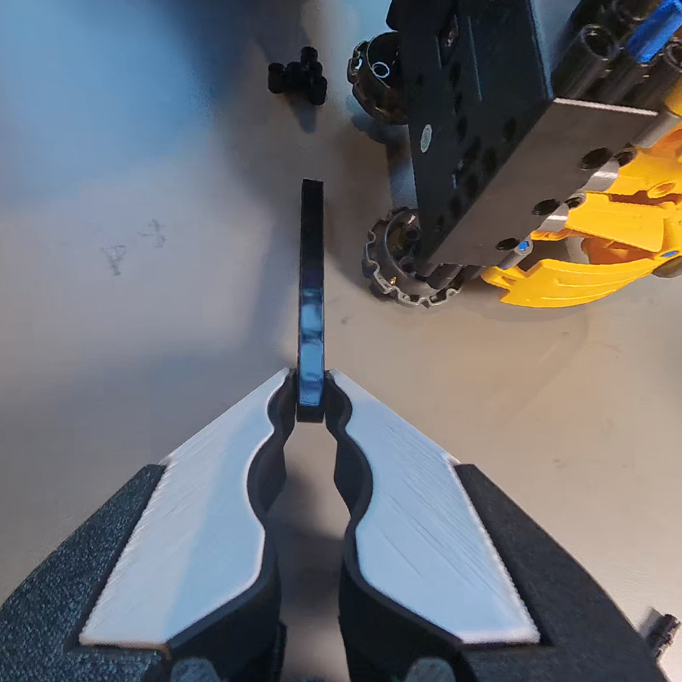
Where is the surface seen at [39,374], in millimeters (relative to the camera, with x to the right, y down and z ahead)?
(-99, 12, 145)

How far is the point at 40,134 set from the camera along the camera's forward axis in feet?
0.612

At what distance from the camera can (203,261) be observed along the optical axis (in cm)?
17.6

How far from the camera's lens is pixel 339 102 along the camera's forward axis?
22.3 cm

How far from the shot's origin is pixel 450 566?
6.9 cm

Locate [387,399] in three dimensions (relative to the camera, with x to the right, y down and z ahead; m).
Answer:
(0.016, 0.023, 0.164)

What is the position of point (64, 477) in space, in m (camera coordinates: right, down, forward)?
(-0.086, 0.043, 0.132)

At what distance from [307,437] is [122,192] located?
117 millimetres

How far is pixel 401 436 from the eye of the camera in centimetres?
10.3

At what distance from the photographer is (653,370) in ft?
0.629

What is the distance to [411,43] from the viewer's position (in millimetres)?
165

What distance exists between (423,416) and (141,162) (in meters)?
0.146

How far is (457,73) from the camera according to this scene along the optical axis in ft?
0.433

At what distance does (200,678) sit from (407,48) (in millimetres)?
182

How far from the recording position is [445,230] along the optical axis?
13.3cm
